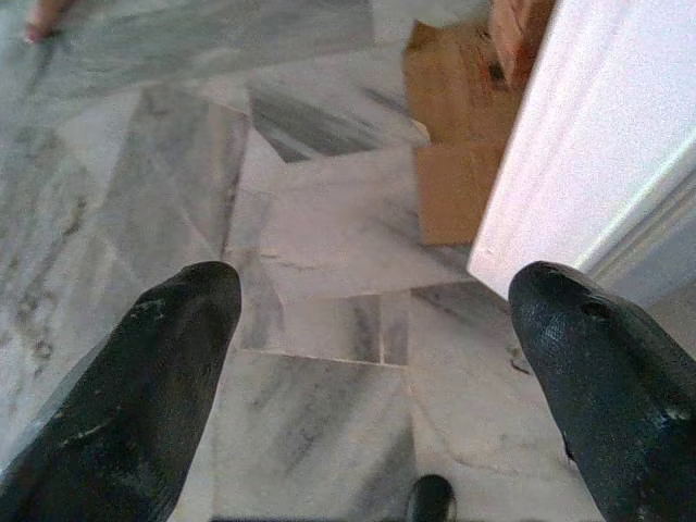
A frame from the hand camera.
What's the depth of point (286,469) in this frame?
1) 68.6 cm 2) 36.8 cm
1
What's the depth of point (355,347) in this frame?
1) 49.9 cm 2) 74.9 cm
2
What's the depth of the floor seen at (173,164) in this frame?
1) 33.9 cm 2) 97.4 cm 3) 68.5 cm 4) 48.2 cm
2
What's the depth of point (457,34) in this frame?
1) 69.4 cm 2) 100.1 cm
2
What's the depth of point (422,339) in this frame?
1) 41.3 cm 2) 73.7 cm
2
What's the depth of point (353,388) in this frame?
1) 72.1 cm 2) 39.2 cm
1
